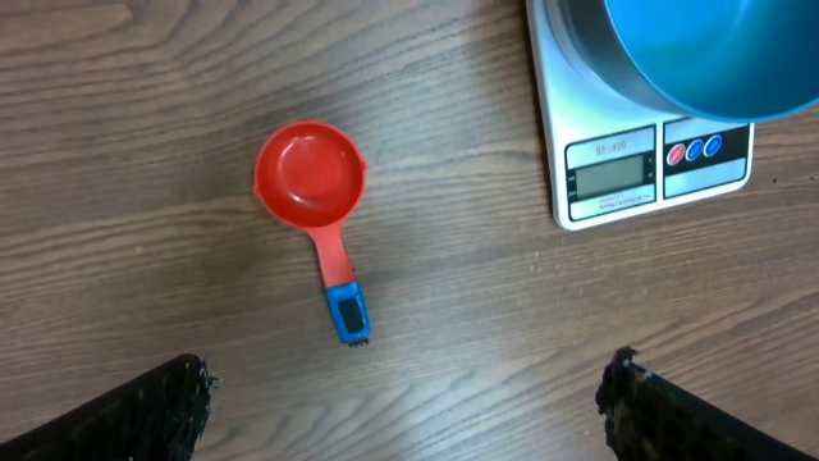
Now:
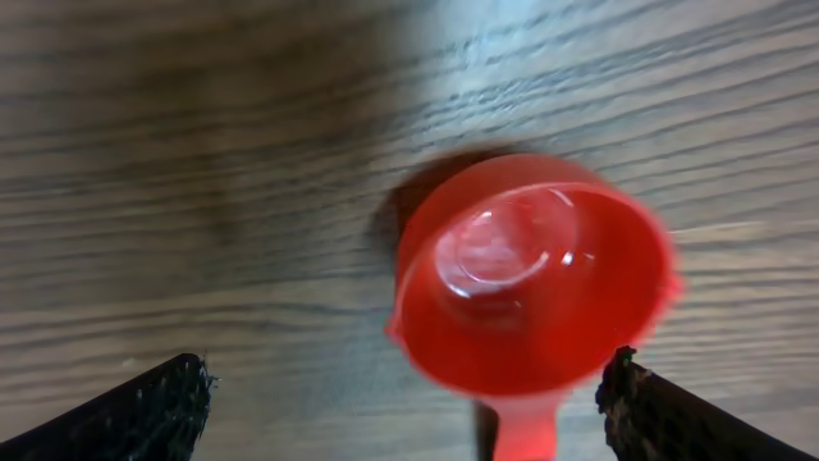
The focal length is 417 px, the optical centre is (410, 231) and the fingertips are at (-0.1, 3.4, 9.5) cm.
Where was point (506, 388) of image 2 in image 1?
[317, 224]
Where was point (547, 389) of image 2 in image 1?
[335, 220]
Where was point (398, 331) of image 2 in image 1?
[259, 188]
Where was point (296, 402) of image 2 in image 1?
[226, 270]
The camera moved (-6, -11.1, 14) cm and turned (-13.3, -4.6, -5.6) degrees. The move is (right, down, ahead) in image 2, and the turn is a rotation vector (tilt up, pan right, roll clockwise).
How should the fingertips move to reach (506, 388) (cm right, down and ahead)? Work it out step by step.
In image 1: (317, 224)
Lens distortion: small
Corrected for the turn = (317, 224) rotated by (13.3, 4.6, 5.6) degrees = (355, 118)
Parallax in y = 118 - 388 = -270 px
Pixels from centre = 118 - 231 = -113 px
Depth = (focal length * move down - pixels from centre * move ahead) / parallax = (417 * (-11.1) - (-113) * 14) / (-270) = (-4628.7 - (-1582)) / (-270) = -3046.7 / (-270) = 11.3 cm
Right of the camera = (x - centre x) * depth / focal length = (506 - 410) * 11.3 / 417 = 2.6 cm
Down from the camera = (y - centre y) * depth / focal length = (388 - 231) * 11.3 / 417 = 4.3 cm
Offset = (right, down, depth) - fingertips = (2.6, 4.3, 11.3) - (-0.1, 3.4, 9.5) = (2.7, 0.9, 1.8) cm
Would closing now pinch that exact spot? maybe
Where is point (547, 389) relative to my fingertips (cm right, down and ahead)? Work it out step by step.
In image 1: (335, 220)
Lens distortion: small
Corrected for the turn = (335, 220) rotated by (13.3, 4.6, 5.6) degrees = (373, 116)
Parallax in y = 116 - 389 = -273 px
Pixels from centre = 116 - 231 = -115 px
Depth = (focal length * move down - pixels from centre * move ahead) / parallax = (417 * (-11.1) - (-115) * 14) / (-273) = (-4628.7 - (-1610)) / (-273) = -3018.7 / (-273) = 11.1 cm
Right of the camera = (x - centre x) * depth / focal length = (547 - 410) * 11.1 / 417 = 3.6 cm
Down from the camera = (y - centre y) * depth / focal length = (389 - 231) * 11.1 / 417 = 4.2 cm
Offset = (right, down, depth) - fingertips = (3.6, 4.2, 11.1) - (-0.1, 3.4, 9.5) = (3.7, 0.8, 1.6) cm
Would closing now pinch that exact spot? maybe
